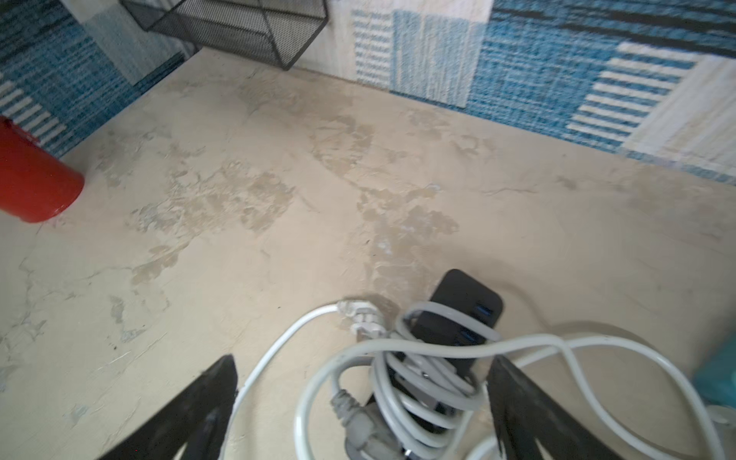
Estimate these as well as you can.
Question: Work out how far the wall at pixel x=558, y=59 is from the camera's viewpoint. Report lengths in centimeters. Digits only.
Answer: 31.3

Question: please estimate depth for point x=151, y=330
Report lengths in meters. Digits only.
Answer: 0.286

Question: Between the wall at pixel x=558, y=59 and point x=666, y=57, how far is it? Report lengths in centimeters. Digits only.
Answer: 9.3

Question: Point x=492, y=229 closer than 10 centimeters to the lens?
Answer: No

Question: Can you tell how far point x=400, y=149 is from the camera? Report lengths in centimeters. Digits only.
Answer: 37.6

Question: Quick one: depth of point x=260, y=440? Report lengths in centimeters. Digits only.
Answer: 23.0

